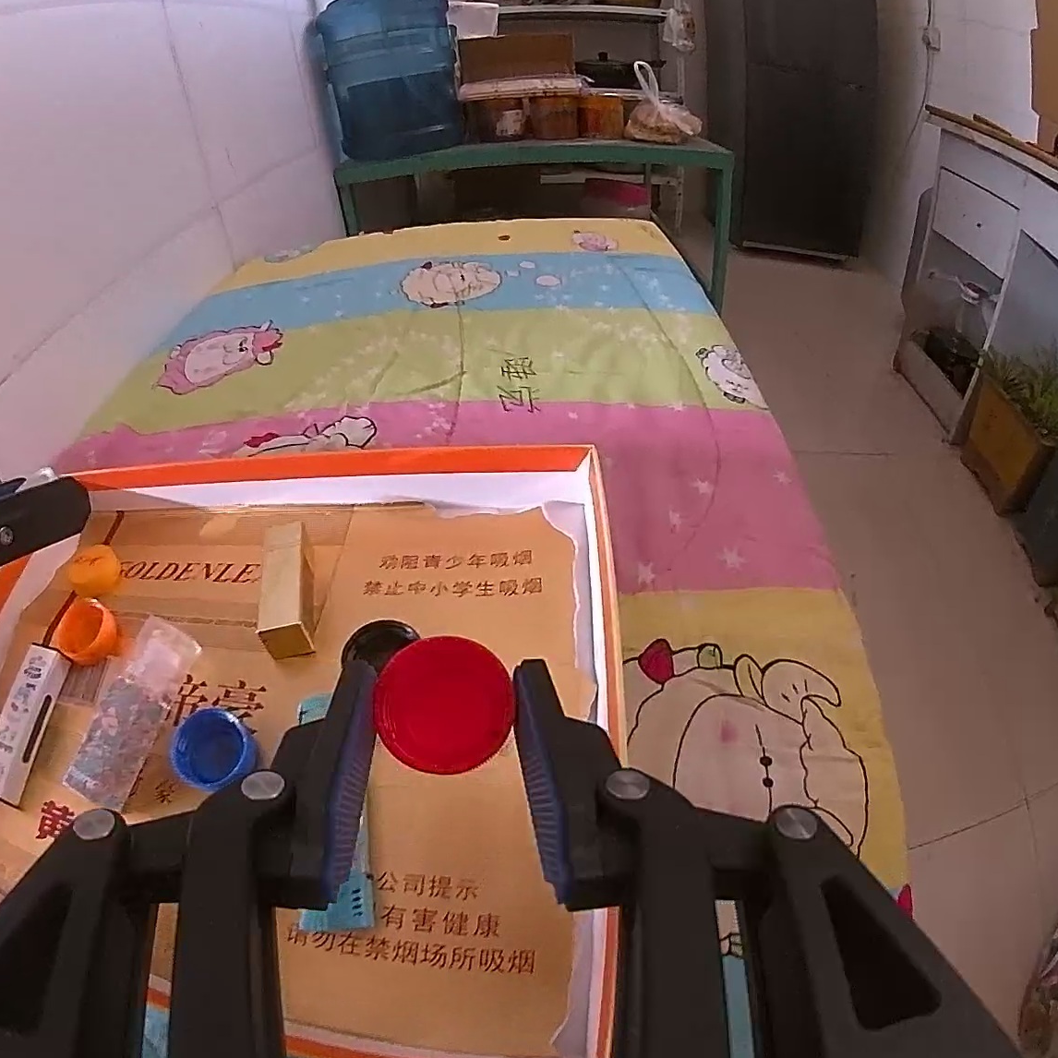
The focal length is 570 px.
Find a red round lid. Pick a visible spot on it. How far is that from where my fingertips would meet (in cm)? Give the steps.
Where the fingertips would meet: pixel (453, 687), depth ≈ 12.9 cm
Red round lid: pixel (445, 695), depth ≈ 11.6 cm
Forward = object depth - fingertip depth = 11.6 - 12.9 = -1.3 cm
Right of the fingertips ≈ -0.2 cm
Down from the fingertips ≈ -0.2 cm
Straight-line distance = √(forward² + right² + down²) = √((-1.3)² + (-0.2)² + (-0.2)²) = 1.3 cm
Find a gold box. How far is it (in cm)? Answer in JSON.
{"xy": [286, 612], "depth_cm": 20.7}
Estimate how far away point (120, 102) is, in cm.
36.8
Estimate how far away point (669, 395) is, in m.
0.308
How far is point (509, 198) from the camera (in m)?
1.633
